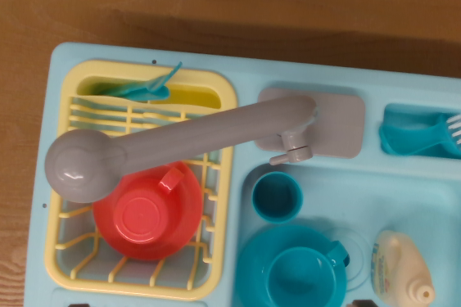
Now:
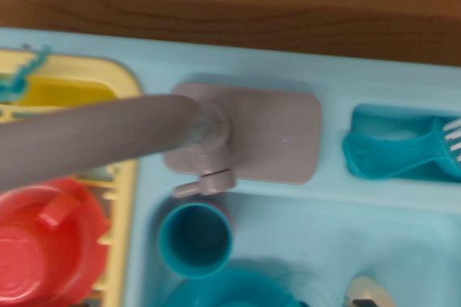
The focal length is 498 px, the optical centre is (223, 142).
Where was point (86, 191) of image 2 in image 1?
[186, 168]
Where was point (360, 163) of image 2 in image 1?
[391, 144]
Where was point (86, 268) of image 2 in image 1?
[186, 223]
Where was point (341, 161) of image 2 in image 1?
[378, 143]
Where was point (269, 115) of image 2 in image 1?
[329, 110]
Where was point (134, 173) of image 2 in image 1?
[231, 151]
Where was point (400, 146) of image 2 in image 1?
[418, 133]
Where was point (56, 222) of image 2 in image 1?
[169, 188]
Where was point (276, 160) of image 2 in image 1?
[334, 141]
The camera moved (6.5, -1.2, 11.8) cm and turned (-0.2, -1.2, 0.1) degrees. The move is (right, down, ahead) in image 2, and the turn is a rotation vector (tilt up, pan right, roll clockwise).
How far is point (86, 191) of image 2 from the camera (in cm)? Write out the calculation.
Same point in image 1: (186, 168)
Lens distortion: small
With the camera's turn undone = (186, 168) rotated by (0.2, 1.2, -0.1) degrees = (197, 166)
Parallax in x = 197 − 86 = 111 px
Pixels from centre = 197 − 223 = -26 px
Depth = (focal length × move right − pixels from centre × move ahead) / parallax = (498 × 6.5 − (-26) × 11.8) / 111 = (3237 − (-306.8)) / 111 = 3543.8 / 111 = 31.9 cm
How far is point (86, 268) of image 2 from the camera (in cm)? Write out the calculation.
Same point in image 1: (186, 223)
Lens distortion: small
With the camera's turn undone = (186, 223) rotated by (0.2, 1.2, -0.1) degrees = (197, 221)
Parallax in x = 197 − 86 = 111 px
Pixels from centre = 197 − 223 = -26 px
Depth = (focal length × move right − pixels from centre × move ahead) / parallax = (498 × 6.5 − (-26) × 11.8) / 111 = (3237 − (-306.8)) / 111 = 3543.8 / 111 = 31.9 cm
